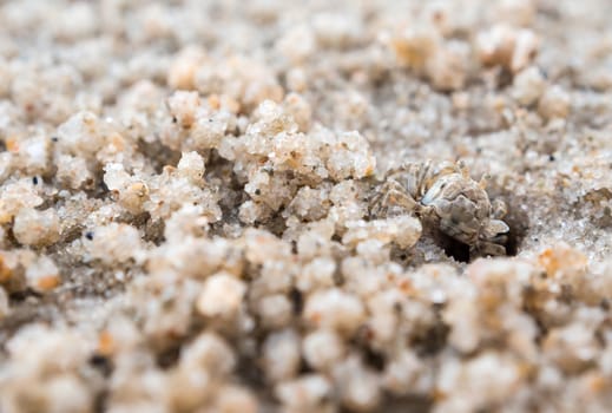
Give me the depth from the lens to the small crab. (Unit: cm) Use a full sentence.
The distance between the lens and the small crab is 8.5 cm.
